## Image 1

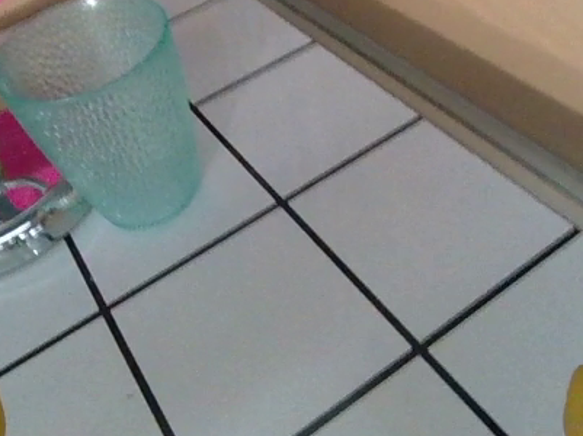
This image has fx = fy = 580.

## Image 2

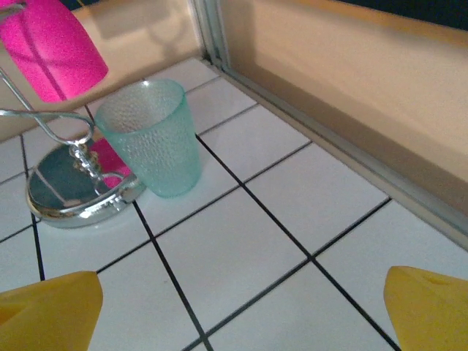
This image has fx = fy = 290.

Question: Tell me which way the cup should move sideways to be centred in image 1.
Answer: Right

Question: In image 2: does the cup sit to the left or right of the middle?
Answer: Left

